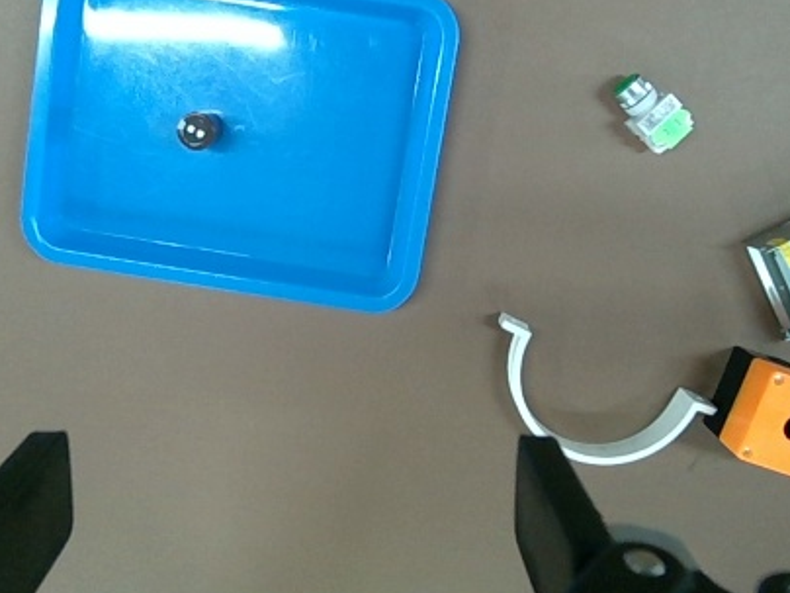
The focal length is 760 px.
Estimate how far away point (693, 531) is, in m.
0.68
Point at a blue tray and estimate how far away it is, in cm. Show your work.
Location: (319, 75)
Edge pixels: (34, 95), (438, 157)
Apparent size = sqrt((438 - 34)^2 + (157 - 95)^2) = 409 px
Actual size: about 33.2 cm
Depth = focal length * actual size / apparent size = 760 * 33.2 / 409 = 61.7 cm
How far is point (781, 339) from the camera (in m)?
0.66
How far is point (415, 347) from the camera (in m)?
0.66
